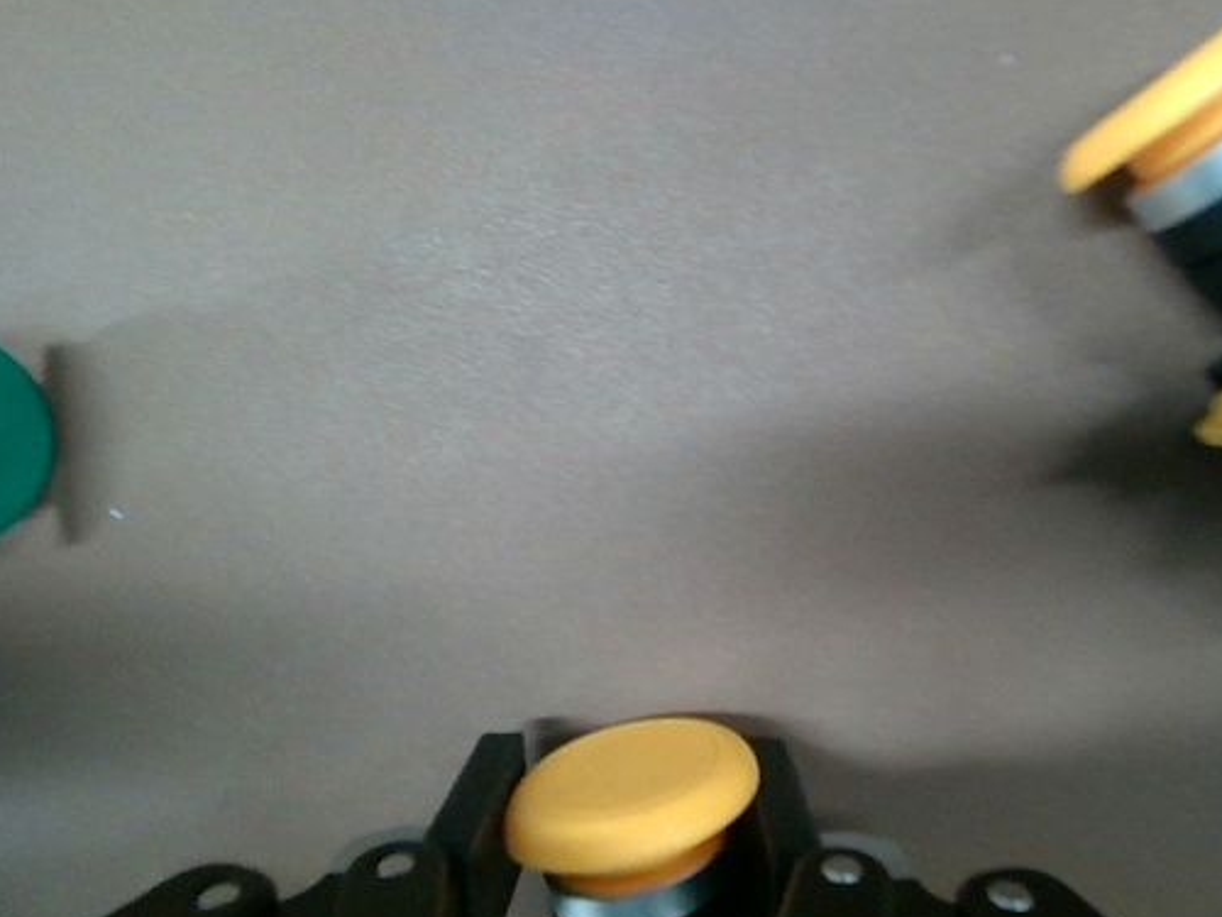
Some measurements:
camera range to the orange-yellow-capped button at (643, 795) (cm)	13.2
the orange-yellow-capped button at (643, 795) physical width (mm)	36
